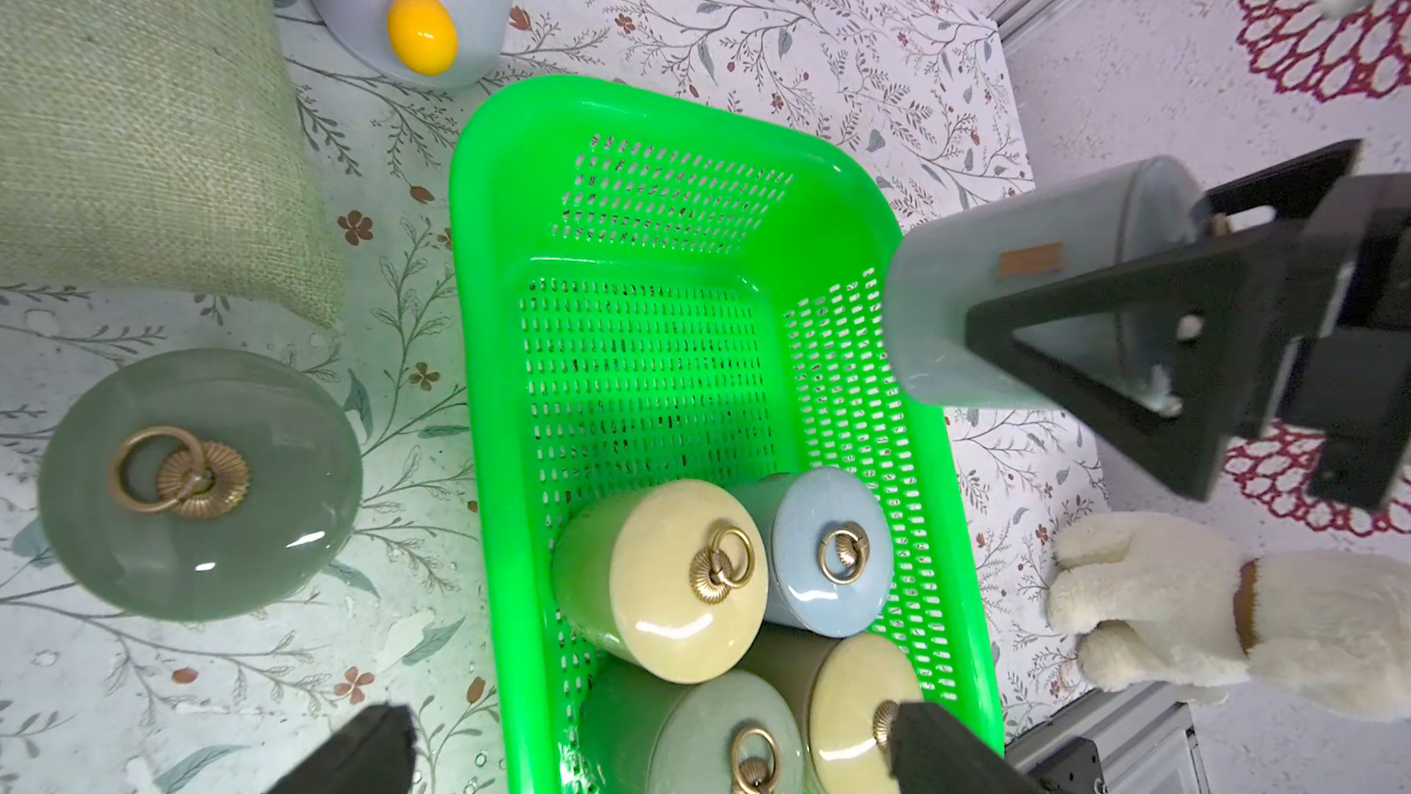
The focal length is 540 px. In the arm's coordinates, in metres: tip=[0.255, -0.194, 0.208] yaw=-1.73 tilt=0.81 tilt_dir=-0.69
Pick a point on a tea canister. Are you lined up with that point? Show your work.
Tea canister: pixel (1014, 286)
Going straight down, the gripper lands at: (530, 645)
Offset right in the image ≈ 0.135 m
Offset up in the image ≈ 0.111 m
Image right, in the arm's axes = (cos(yaw), sin(yaw)) = (cos(-1.73), sin(-1.73)) = (-0.159, -0.987)
Image up, in the arm's axes = (-sin(yaw), cos(yaw)) = (0.987, -0.159)
Move = offset right · image right + offset up · image up = 0.135 · (-0.159, -0.987) + 0.111 · (0.987, -0.159) = (0.088, -0.151) m
New position = tip + move = (0.255, -0.194) + (0.088, -0.151) = (0.343, -0.345) m
Length of the move = √(0.088² + (-0.151)²) = 0.175 m
Lined up (within 0.02 m)? 0.175 ≥ 0.02, so no
